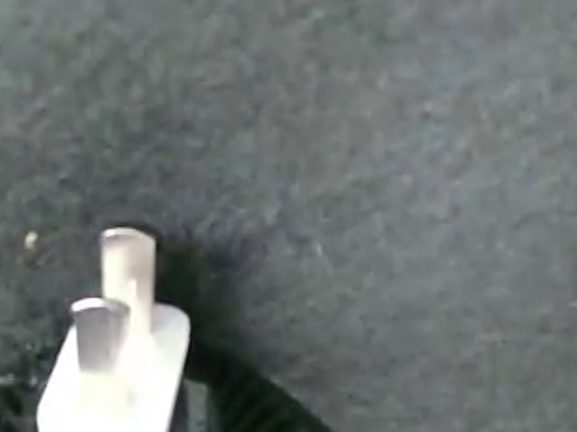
the camera and the spot at pixel [268, 248] more than 10 inches apart? Yes or no?
No.
Measured from the camera, is the spot at pixel [317, 103] farther than the spot at pixel [278, 367]? Yes or no?
No.
distance camera the spot at pixel [300, 216]
No need to be exact.
5 inches.
